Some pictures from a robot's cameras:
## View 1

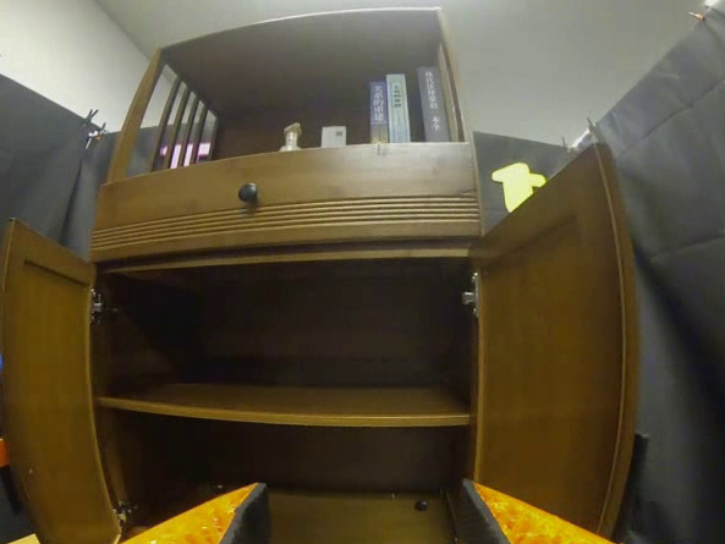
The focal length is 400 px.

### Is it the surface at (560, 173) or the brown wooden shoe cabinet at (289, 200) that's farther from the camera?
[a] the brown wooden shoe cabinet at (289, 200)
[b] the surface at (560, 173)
[a] the brown wooden shoe cabinet at (289, 200)

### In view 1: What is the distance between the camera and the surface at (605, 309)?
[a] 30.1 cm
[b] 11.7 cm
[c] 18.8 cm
[c] 18.8 cm

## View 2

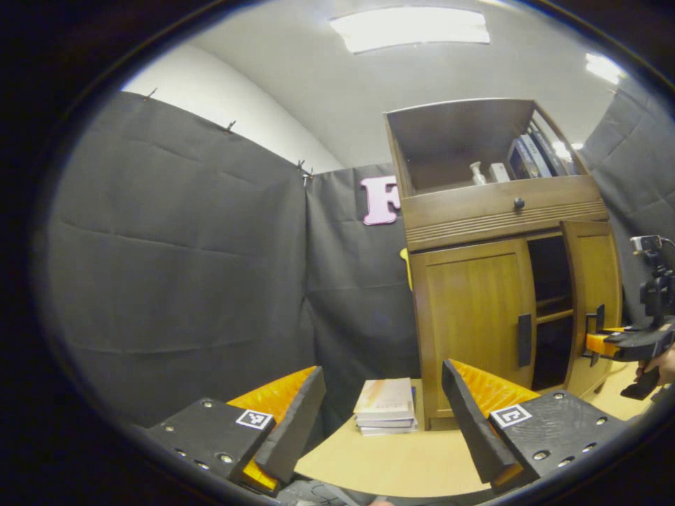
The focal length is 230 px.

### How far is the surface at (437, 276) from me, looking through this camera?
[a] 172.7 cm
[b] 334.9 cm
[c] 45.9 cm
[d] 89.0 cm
[c] 45.9 cm

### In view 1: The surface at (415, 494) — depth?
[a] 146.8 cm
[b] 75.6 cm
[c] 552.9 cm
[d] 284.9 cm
[b] 75.6 cm

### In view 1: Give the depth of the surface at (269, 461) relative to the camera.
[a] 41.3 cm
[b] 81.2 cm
[b] 81.2 cm

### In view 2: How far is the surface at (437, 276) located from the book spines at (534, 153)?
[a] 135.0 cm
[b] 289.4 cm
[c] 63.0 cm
[c] 63.0 cm

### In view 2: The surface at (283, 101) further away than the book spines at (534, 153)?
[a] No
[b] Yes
[b] Yes

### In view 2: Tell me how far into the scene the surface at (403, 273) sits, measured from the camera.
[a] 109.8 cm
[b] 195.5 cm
[a] 109.8 cm

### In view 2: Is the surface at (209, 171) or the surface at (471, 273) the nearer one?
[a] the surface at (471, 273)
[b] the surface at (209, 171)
[a] the surface at (471, 273)

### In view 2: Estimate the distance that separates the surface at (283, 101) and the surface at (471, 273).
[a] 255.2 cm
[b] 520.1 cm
[a] 255.2 cm

